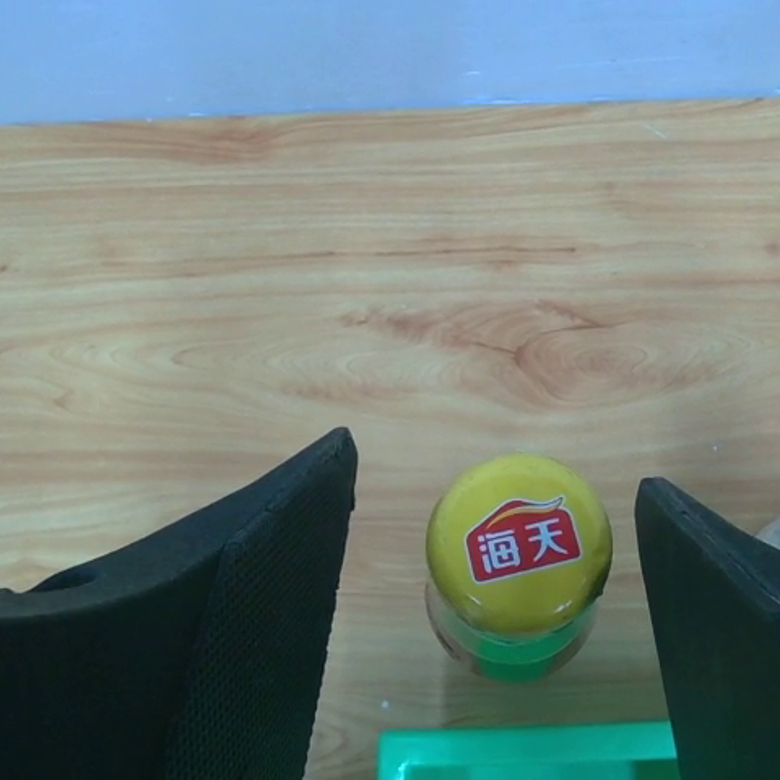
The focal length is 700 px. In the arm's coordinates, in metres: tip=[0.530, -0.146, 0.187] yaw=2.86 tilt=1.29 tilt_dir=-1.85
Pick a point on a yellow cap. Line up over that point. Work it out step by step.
Yellow cap: pixel (519, 537)
Where the gripper would land: (491, 484)
Gap right in the picture ≈ 0.006 m
Gap up in the picture ≈ -0.017 m
Picture right, in the arm's axes = (cos(yaw), sin(yaw)) = (cos(2.86), sin(2.86)) = (-0.961, 0.278)
Picture up, in the arm's axes = (-sin(yaw), cos(yaw)) = (-0.278, -0.961)
Move = gap right × picture right + gap up × picture up = 0.006 × (-0.961, 0.278) + (-0.017) × (-0.278, -0.961) = (-0.001, 0.018) m
Target = tip + move = (0.530, -0.146) + (-0.001, 0.018) = (0.529, -0.128) m
Length of the move = √((-0.001)² + 0.018²) = 0.018 m
Already lined up (within 0.02 m)? 0.018 < 0.02, so yes
